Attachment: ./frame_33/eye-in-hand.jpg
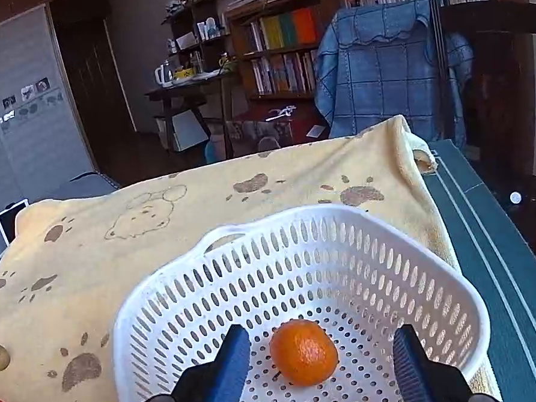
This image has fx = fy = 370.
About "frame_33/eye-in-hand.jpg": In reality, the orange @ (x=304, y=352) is 3.5 cm wide.
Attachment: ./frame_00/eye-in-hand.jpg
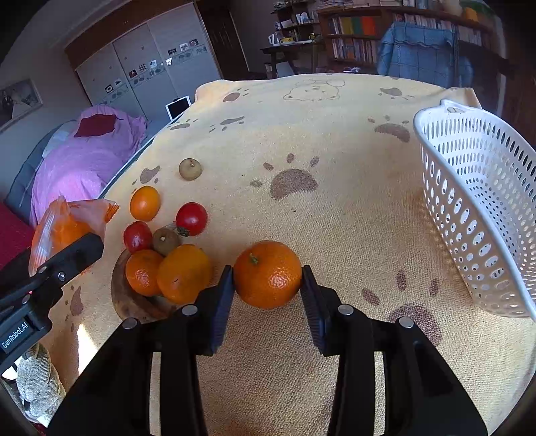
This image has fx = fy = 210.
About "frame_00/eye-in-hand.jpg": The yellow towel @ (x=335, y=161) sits 19.0 cm from the camera.
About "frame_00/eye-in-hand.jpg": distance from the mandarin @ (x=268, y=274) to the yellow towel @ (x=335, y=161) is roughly 14.0 cm
